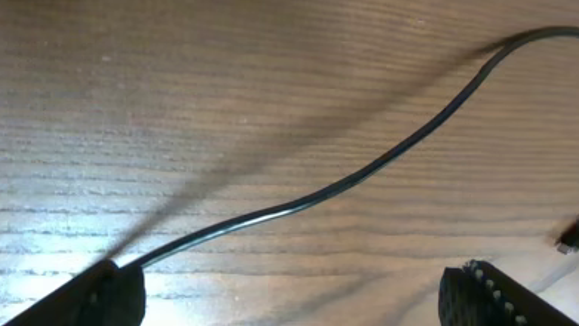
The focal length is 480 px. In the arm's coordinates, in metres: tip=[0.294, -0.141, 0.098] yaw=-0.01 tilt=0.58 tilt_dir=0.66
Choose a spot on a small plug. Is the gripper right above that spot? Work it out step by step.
Small plug: pixel (576, 236)
Going straight down, the gripper lands at: (168, 176)
Gap right in the image ≈ 0.257 m
Gap up in the image ≈ -0.062 m
Image right, in the arm's axes = (cos(yaw), sin(yaw)) = (cos(-0.01), sin(-0.01)) = (1.000, -0.010)
Image up, in the arm's axes = (-sin(yaw), cos(yaw)) = (0.010, 1.000)
Move = gap right × image right + gap up × image up = 0.257 × (1.000, -0.010) + (-0.062) × (0.010, 1.000) = (0.256, -0.065) m
New position = tip + move = (0.294, -0.141) + (0.256, -0.065) = (0.550, -0.206) m
Length of the move = √(0.256² + (-0.065)²) = 0.264 m
Lined up (within 0.02 m)? 0.264 ≥ 0.02, so no
